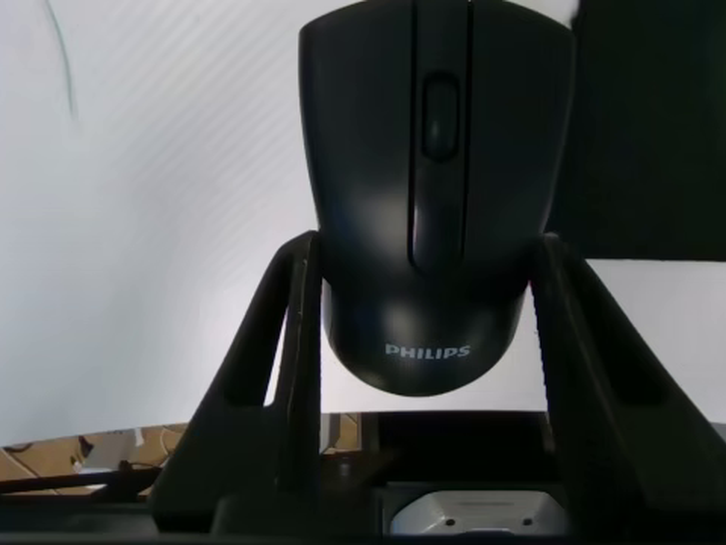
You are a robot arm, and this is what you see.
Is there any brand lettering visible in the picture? Yes, there is.
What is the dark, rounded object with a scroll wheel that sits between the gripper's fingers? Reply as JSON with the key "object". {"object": "computer mouse"}
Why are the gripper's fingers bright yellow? The gripper's fingers are actually black, not bright yellow.
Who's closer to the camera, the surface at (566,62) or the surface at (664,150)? The surface at (566,62) is the nearer one.
